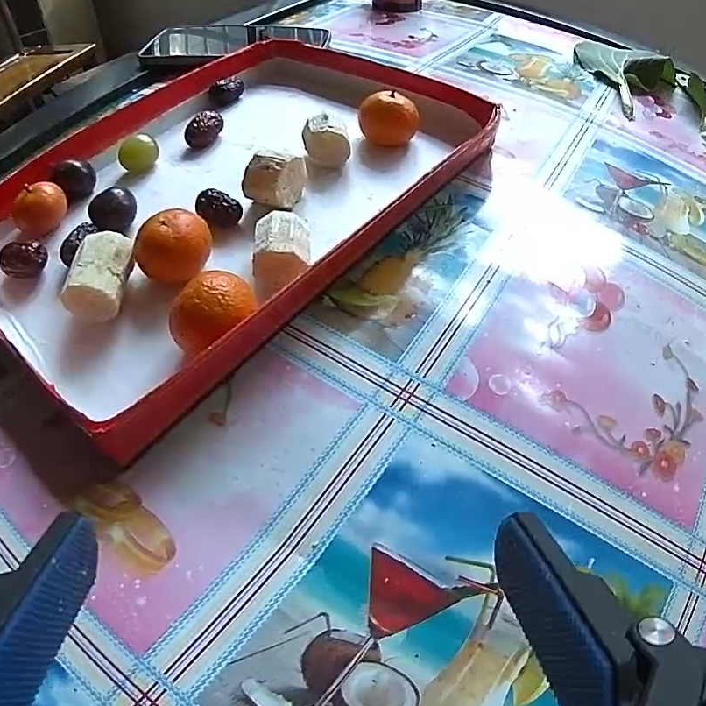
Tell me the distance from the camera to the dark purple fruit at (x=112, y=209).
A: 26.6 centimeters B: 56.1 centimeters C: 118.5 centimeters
A
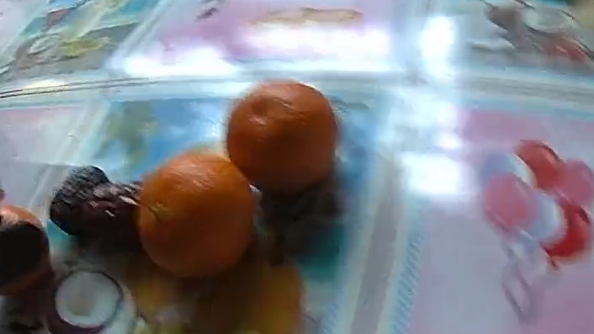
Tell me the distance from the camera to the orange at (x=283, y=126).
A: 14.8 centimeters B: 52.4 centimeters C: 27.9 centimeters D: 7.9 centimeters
A
